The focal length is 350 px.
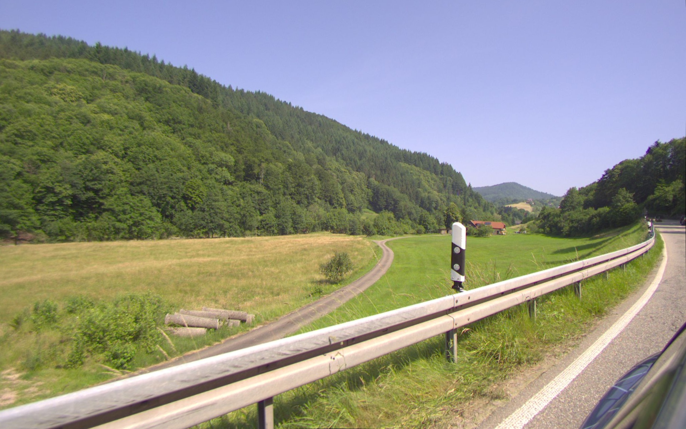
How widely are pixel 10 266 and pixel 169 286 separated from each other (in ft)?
111

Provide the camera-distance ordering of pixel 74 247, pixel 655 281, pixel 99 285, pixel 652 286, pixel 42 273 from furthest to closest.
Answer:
pixel 74 247 → pixel 42 273 → pixel 99 285 → pixel 655 281 → pixel 652 286

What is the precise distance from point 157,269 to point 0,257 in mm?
35703

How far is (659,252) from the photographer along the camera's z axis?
538 inches

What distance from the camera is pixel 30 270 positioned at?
52611 mm

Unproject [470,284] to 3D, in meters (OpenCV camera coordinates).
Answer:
(15.70, 8.43, 42.13)

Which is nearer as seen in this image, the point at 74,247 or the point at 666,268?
the point at 666,268

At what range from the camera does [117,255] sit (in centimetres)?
7146

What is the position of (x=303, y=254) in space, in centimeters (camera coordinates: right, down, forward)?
(-771, 936, 7790)

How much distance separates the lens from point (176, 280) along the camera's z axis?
4637 centimetres

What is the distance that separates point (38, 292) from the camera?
36.4m

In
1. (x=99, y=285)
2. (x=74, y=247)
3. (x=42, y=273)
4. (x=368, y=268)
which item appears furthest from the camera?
(x=74, y=247)

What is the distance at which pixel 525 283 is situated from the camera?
35067mm

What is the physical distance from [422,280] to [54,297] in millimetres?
43318

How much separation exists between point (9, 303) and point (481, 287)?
46.4m

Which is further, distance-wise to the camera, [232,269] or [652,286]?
[232,269]

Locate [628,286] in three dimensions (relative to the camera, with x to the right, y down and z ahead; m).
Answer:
(5.87, 1.47, 7.18)

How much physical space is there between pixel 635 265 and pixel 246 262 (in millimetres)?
56540

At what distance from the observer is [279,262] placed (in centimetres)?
6520

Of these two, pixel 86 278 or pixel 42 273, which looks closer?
pixel 86 278

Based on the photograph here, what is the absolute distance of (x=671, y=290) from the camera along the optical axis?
288 inches

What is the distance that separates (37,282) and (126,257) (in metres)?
30.0

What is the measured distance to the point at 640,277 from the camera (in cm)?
847
